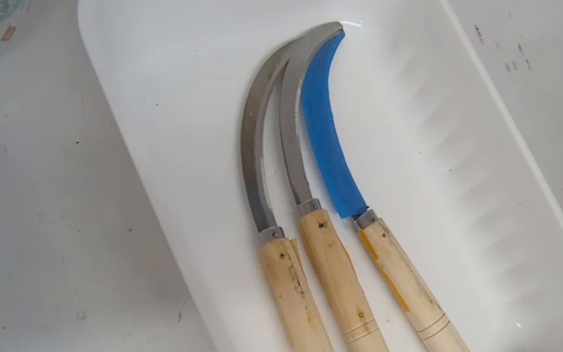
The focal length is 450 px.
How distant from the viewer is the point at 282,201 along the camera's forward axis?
322mm

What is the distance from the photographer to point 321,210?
0.308 m

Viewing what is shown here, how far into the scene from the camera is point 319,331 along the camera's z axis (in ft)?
0.887

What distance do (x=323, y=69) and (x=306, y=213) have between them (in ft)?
0.390

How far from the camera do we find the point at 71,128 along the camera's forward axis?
29.7 cm

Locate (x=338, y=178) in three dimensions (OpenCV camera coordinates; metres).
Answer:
(0.044, 0.004, 0.329)

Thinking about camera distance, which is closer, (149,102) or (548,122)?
(149,102)

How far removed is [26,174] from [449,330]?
0.936 ft

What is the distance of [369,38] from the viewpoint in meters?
0.410

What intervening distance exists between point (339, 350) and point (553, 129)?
0.324 meters

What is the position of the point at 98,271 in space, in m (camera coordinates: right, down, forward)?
(-0.107, 0.055, 0.267)

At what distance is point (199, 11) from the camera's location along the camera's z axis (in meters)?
0.331

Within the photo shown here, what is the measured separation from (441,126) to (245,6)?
0.586ft

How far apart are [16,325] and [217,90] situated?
193mm

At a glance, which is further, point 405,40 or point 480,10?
point 480,10

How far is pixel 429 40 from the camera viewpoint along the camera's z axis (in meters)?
0.373

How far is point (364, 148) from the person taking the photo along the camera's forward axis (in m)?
0.361

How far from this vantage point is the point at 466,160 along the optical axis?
35.7cm

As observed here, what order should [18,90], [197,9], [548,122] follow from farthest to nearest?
[548,122] → [197,9] → [18,90]

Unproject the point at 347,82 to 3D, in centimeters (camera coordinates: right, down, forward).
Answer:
(5.8, -7.0, 38.2)

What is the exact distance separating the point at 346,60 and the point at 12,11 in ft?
0.784

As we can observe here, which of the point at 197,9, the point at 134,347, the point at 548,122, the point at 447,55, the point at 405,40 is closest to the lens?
the point at 134,347

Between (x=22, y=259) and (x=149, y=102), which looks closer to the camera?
(x=22, y=259)
